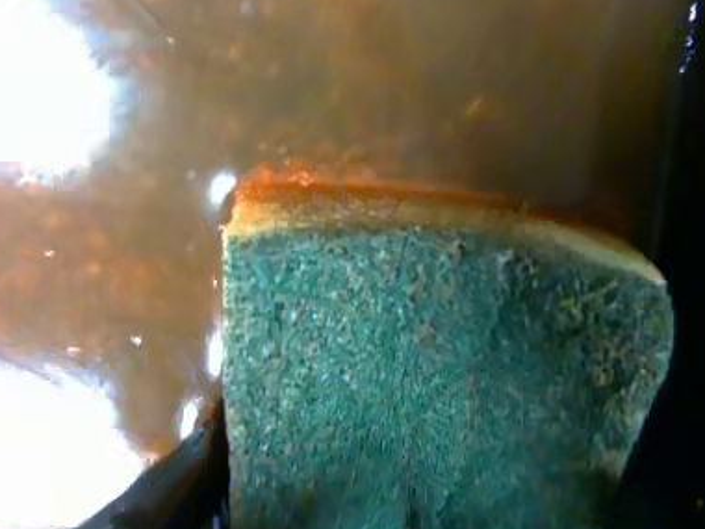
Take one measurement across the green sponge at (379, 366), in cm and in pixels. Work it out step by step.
Physical size ≈ 5.4 cm
Edge pixels: (223, 366), (668, 366)
Apparent size = 668 - 223 = 445 px
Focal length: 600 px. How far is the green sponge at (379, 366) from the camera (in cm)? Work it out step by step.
Distance from the camera = focal length * physical size / apparent size = 600 * 5.4 / 445 = 7.3 cm
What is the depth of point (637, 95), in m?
0.095
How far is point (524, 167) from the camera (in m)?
0.094
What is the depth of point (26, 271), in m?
0.086
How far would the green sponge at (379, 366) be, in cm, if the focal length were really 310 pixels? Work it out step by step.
Distance from the camera = focal length * physical size / apparent size = 310 * 5.4 / 445 = 3.8 cm
